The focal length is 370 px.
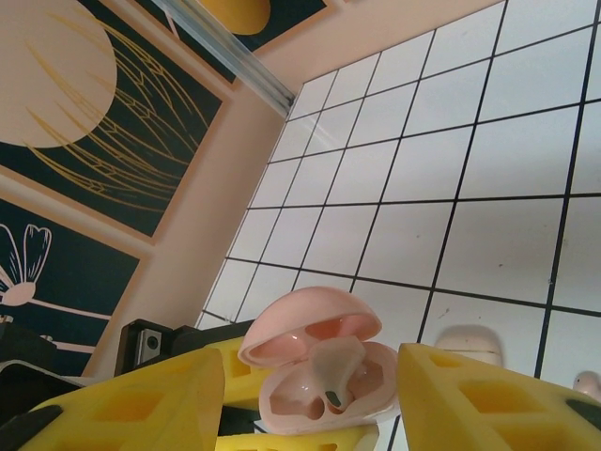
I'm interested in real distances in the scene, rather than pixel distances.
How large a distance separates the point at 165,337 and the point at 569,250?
12.13 inches

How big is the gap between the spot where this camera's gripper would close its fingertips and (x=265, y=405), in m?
0.033

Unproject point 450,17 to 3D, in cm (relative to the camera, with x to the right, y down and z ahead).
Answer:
(21.6, -30.5, 52.9)

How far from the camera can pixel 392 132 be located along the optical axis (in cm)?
51.3

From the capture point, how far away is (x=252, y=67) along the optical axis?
2.514 feet

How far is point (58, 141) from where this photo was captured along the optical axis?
570mm

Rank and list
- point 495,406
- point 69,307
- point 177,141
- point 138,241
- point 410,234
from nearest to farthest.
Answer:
1. point 495,406
2. point 410,234
3. point 69,307
4. point 138,241
5. point 177,141

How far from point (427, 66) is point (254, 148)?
395mm

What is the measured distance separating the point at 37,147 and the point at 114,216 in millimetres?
148

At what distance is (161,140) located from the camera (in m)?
0.674

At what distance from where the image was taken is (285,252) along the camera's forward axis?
555mm

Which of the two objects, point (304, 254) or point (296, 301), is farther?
point (304, 254)

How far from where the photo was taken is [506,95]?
0.407 meters

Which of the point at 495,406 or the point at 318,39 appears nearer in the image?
the point at 495,406

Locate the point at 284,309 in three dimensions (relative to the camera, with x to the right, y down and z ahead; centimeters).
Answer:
(-0.5, 2.3, 10.9)

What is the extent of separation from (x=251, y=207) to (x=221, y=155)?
0.455ft

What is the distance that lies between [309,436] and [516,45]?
48.9 cm

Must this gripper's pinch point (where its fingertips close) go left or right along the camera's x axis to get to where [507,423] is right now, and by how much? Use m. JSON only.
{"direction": "right", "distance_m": 0.030}

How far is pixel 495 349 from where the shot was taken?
0.288 m

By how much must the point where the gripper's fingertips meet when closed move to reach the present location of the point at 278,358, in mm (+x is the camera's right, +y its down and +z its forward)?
(-9, 6, 24)

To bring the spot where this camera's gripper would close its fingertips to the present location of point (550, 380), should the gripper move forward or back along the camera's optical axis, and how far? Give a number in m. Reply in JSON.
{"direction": "forward", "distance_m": 0.173}

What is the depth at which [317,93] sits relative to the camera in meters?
0.716

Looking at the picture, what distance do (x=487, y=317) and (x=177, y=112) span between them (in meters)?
0.616

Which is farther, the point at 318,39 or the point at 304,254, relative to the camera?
the point at 318,39

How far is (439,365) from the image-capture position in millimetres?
78

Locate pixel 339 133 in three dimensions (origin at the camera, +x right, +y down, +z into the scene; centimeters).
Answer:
(6.4, -15.5, 60.1)

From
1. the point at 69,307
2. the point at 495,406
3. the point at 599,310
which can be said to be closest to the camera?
the point at 495,406
